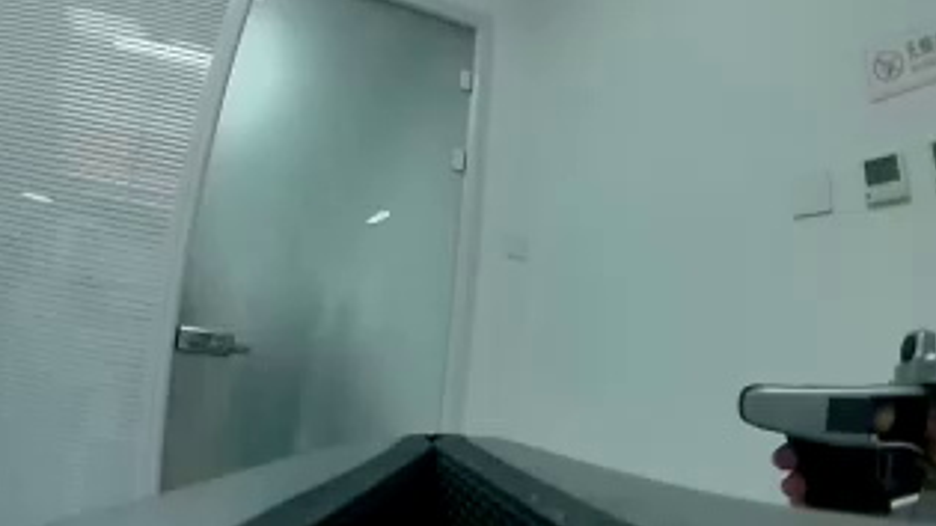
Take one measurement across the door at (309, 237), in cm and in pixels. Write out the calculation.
Physical span ≈ 84.3 cm
Endpoints: (192, 223), (458, 256)
Span in the image = √((458 - 192)² + (256 - 223)²) = 268 px
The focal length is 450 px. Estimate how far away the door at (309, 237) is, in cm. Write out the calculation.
Distance from the camera = focal length × physical span / span in the image = 450 × 84.3 / 268 = 141.5 cm
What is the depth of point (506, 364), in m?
1.454
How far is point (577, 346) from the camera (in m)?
1.256
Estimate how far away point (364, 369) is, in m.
1.341
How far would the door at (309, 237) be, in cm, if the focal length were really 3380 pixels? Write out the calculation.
Distance from the camera = focal length × physical span / span in the image = 3380 × 84.3 / 268 = 1063.2 cm
